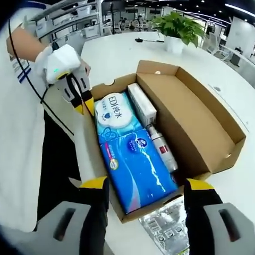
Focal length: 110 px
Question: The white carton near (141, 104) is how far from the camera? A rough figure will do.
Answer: Somewhere near 25 cm.

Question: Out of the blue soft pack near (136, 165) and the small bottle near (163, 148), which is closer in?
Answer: The blue soft pack, it seems.

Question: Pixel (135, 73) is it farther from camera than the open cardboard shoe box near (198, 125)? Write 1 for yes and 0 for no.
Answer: 1

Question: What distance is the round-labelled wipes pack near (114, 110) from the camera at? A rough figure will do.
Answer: Somewhere near 25 cm.

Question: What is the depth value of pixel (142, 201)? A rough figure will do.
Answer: About 15 cm.

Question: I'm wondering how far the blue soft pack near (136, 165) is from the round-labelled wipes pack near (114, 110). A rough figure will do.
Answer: I'd say 13 cm.

